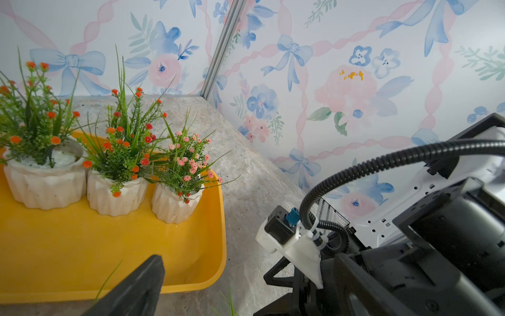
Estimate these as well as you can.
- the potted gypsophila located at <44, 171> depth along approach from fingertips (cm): 14.7
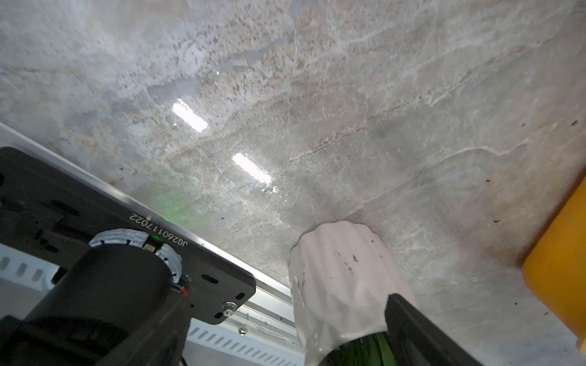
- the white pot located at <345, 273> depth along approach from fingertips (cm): 3.7
